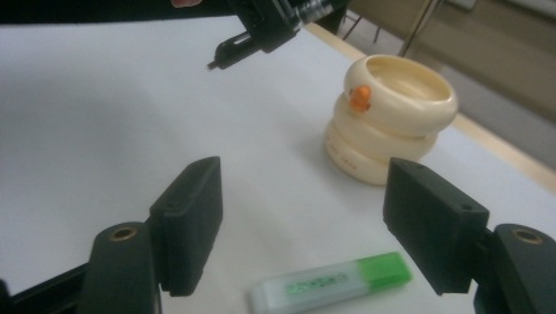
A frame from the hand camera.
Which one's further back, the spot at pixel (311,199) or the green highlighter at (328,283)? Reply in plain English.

Depth comparison of the spot at pixel (311,199) and the green highlighter at (328,283): the farther is the spot at pixel (311,199).

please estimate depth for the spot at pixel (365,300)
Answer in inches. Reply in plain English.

The depth of the spot at pixel (365,300) is 8.1 in.

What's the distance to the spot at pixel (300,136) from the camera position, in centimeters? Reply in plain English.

Along the camera's viewing axis, the spot at pixel (300,136) is 32.4 cm out.

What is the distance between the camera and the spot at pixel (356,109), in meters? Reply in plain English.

The camera sees the spot at pixel (356,109) at a depth of 0.242 m.

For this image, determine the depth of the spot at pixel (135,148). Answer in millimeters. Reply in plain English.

From the lens, the spot at pixel (135,148) is about 266 mm away.

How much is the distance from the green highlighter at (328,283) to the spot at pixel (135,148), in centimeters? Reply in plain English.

The distance separating the green highlighter at (328,283) and the spot at pixel (135,148) is roughly 20.5 cm.

